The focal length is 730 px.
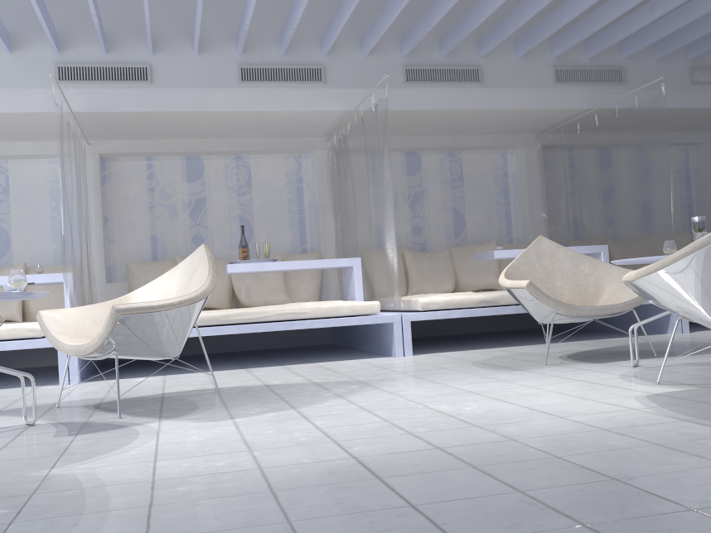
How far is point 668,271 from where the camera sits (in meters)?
2.70

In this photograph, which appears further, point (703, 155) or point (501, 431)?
point (703, 155)

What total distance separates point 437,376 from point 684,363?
4.04 feet

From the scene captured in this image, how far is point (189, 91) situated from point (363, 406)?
3.78 metres

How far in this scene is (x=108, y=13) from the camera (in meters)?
5.73

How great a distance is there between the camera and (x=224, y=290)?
668 cm

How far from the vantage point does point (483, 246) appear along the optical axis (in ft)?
24.2

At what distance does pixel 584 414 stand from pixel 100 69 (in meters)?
4.80

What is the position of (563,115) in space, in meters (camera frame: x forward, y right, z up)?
(6.92, 1.94, 1.41)

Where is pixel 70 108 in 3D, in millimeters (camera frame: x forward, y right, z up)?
(5396, -2106, 1174)

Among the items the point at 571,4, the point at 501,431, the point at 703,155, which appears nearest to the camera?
the point at 501,431

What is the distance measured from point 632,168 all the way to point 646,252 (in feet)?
2.29

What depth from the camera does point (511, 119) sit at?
6935mm

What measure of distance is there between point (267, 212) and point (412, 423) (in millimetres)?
4904

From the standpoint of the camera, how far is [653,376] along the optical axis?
3318 mm

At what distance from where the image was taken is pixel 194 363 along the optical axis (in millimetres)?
5643

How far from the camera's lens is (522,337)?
20.8 ft

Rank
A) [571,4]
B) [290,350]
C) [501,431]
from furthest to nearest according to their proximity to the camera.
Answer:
[290,350]
[571,4]
[501,431]

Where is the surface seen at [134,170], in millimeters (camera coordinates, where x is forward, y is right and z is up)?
(6870, -2078, 900)

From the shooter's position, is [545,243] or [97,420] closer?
[97,420]

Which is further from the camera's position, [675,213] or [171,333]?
[675,213]

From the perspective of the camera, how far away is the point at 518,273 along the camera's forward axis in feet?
14.8

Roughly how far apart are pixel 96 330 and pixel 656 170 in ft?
14.5
